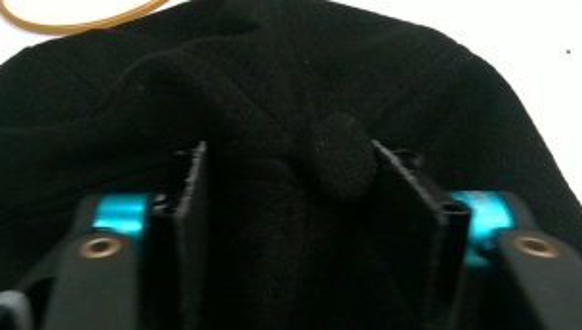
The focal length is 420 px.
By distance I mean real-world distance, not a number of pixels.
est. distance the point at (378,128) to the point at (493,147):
1.5 inches
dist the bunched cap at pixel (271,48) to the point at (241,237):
2.8 inches
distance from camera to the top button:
4.1 inches
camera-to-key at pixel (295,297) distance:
Not in this picture
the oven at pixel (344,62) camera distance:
No oven in view
